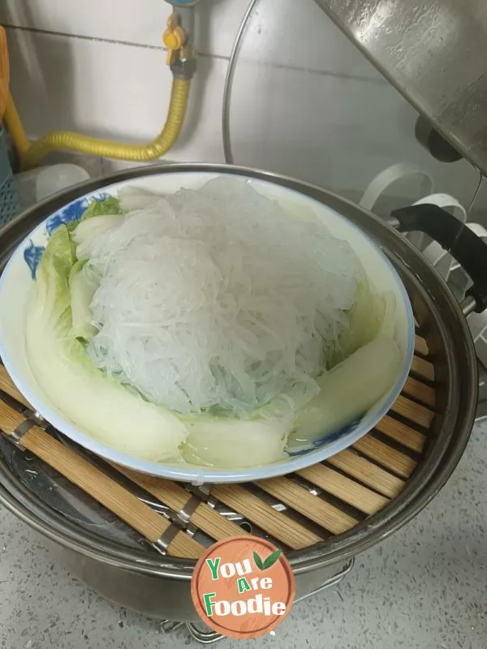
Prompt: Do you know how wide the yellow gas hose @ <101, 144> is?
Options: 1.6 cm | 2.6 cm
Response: 1.6 cm

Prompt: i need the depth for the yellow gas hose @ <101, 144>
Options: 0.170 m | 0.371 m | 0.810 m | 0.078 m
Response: 0.810 m

